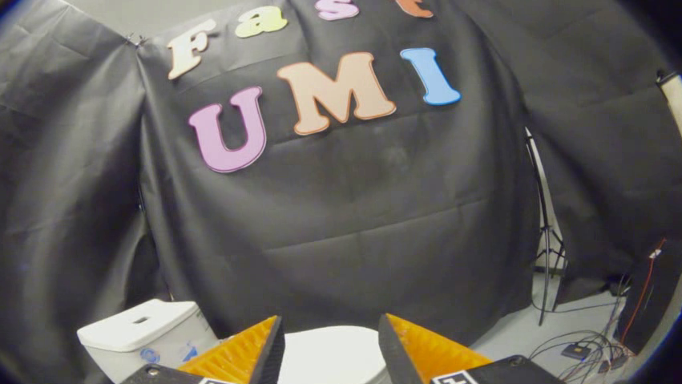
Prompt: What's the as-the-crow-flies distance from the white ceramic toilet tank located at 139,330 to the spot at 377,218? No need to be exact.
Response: approximately 72 cm

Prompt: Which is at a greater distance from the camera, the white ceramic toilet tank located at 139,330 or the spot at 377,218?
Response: the spot at 377,218

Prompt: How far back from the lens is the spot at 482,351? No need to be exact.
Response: approximately 55 cm

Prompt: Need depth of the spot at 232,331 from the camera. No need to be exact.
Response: approximately 72 cm

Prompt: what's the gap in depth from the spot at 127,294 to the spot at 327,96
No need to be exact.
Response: approximately 32 cm

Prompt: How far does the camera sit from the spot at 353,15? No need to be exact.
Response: approximately 91 cm

